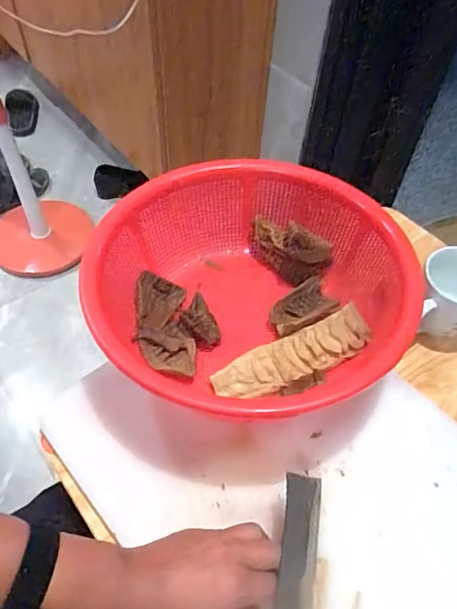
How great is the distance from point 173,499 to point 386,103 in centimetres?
123.5

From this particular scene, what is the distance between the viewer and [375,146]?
4.747ft

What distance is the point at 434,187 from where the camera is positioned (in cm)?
172.1

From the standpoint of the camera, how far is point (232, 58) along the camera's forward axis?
4.066ft

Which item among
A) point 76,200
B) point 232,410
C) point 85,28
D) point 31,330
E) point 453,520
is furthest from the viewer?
point 76,200

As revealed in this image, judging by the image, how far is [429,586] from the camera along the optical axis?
413 millimetres

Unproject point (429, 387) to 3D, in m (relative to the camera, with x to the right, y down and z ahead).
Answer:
(0.222, 0.092, 0.539)

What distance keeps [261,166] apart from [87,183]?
3.803 ft

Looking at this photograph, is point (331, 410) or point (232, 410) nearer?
point (232, 410)

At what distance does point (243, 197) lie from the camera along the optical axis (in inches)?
23.03

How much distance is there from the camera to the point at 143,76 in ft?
4.454

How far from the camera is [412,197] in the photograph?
1.731 metres

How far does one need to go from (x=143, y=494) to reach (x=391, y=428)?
0.826 feet

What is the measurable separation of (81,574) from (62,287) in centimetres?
99.7

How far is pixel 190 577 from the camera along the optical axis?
0.340 meters

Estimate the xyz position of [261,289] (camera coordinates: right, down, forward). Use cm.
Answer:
(4.0, -1.8, 59.4)

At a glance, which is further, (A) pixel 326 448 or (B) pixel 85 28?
(B) pixel 85 28

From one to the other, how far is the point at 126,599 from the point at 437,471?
12.24 inches

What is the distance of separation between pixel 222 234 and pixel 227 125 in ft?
3.255

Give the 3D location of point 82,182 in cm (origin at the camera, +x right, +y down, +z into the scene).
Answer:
(-47.8, -40.0, 160.0)

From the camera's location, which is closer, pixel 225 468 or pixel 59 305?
pixel 225 468

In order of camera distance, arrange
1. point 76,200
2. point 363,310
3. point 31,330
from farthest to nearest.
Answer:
point 76,200
point 31,330
point 363,310

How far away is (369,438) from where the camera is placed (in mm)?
487
